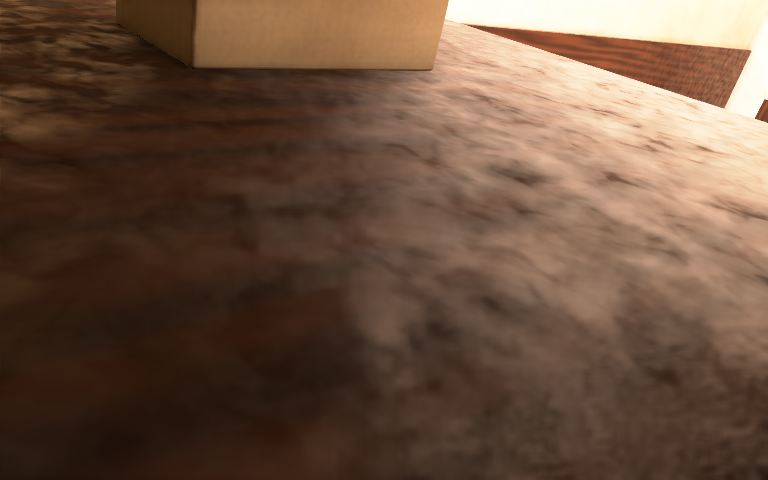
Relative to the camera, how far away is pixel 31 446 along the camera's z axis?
0.126 metres

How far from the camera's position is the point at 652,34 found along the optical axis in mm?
3493

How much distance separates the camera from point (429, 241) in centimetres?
25.0

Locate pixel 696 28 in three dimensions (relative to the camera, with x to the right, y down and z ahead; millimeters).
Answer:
(2098, -1420, 3889)

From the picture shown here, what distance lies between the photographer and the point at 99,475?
12.3 cm

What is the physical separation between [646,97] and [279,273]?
2.110 ft

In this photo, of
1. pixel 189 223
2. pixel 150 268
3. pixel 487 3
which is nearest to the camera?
pixel 150 268

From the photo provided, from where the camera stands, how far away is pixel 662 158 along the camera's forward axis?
0.457 metres

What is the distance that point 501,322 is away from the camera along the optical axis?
20.5 centimetres

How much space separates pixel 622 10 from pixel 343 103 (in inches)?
126.57

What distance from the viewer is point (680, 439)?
169 mm

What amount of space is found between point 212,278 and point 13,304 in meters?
0.056

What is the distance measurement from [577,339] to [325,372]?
0.309ft

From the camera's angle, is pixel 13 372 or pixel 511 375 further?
pixel 511 375

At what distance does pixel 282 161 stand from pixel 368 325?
136mm

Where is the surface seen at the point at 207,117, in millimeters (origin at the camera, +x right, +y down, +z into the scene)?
(-101, -70, 333)

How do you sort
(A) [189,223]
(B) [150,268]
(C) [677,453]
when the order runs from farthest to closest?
(A) [189,223] > (B) [150,268] > (C) [677,453]

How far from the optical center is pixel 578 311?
222 millimetres

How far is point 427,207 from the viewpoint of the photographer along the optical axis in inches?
11.08

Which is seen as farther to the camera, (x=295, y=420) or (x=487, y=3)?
(x=487, y=3)

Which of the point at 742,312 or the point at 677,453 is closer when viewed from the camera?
the point at 677,453

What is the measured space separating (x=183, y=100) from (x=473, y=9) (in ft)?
7.212

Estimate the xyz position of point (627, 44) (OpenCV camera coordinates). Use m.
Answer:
(1.377, -1.106, 3.277)
